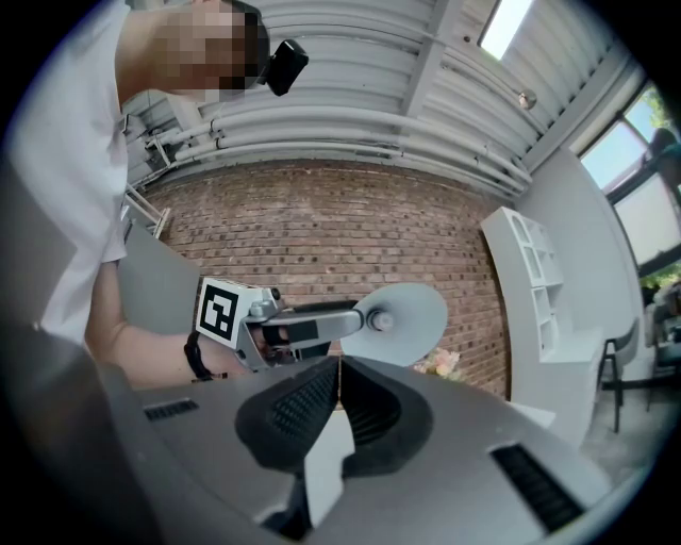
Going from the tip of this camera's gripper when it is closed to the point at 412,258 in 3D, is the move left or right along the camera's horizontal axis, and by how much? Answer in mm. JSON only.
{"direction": "right", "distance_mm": 469}

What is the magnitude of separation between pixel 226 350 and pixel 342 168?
143.0 centimetres

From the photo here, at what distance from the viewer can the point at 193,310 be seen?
0.680m

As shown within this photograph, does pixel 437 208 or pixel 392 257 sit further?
pixel 437 208

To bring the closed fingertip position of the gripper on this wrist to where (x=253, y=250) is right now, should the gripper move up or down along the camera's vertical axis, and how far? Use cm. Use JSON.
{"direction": "up", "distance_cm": 19.2}

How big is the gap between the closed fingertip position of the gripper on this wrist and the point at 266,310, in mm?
104

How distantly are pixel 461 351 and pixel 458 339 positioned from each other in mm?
89

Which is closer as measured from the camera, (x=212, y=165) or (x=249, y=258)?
(x=249, y=258)

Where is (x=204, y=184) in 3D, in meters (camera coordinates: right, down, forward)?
(-1.188, -0.777, 1.045)

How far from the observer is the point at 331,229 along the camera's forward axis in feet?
3.259

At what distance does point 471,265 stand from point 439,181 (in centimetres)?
89.6

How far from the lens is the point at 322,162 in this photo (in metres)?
1.207

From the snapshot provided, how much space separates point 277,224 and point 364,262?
604mm

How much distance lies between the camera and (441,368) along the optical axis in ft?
1.392

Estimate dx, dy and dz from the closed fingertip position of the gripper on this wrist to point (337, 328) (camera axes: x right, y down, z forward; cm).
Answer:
(0.3, 0.6, 6.1)

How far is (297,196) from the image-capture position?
1.056 m

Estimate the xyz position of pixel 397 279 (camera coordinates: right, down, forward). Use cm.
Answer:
(33.7, 3.4, 93.4)

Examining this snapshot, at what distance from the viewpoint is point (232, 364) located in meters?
0.161

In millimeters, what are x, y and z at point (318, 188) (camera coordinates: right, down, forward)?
(-165, -623, 1095)

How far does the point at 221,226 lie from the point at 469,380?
1.956 meters

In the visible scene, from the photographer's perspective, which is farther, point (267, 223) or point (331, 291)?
point (267, 223)

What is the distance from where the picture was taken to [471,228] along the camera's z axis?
1167 mm

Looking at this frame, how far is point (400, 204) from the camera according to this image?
3.712ft

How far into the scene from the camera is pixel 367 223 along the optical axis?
103.8 cm

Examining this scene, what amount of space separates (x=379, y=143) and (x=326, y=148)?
46.7cm
